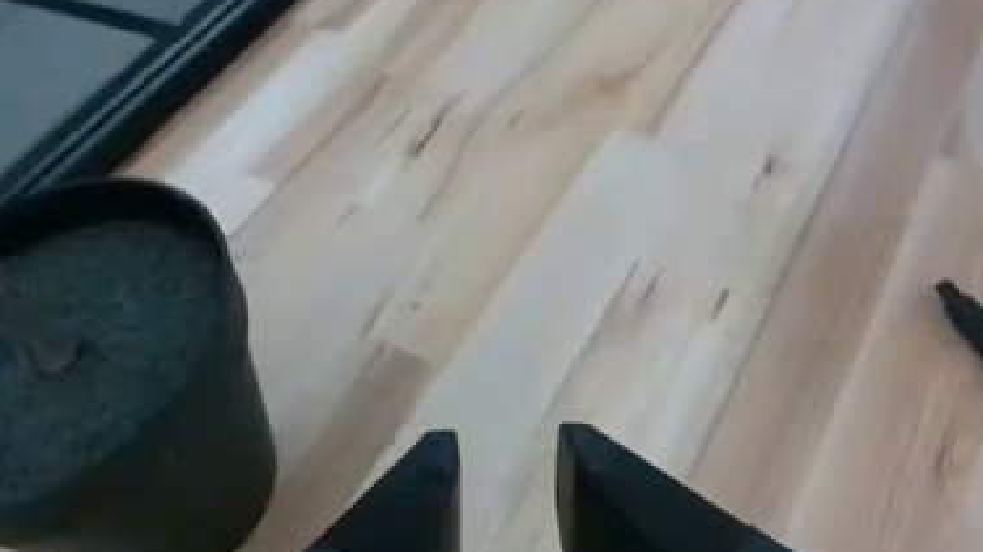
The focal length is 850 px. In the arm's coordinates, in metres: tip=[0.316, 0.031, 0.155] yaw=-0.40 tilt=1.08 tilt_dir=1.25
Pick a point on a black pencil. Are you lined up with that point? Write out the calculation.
Black pencil: at (981, 330)
Spot straight below the gripper: below the image
Error right in the image: about 0.160 m
Error up in the image: about 0.130 m
Image right, in the arm's axes = (cos(yaw), sin(yaw)) = (cos(-0.40), sin(-0.40)) = (0.921, -0.389)
Image up, in the arm's axes = (-sin(yaw), cos(yaw)) = (0.389, 0.921)
Move = error right * image right + error up * image up = 0.160 * (0.921, -0.389) + 0.130 * (0.389, 0.921) = (0.198, 0.057) m
Goal = tip + move = (0.316, 0.031) + (0.198, 0.057) = (0.514, 0.088) m
Distance to move = sqrt(0.198^2 + 0.057^2) = 0.206 m
Lined up (within 0.02 m)? 0.206 >= 0.02, so no
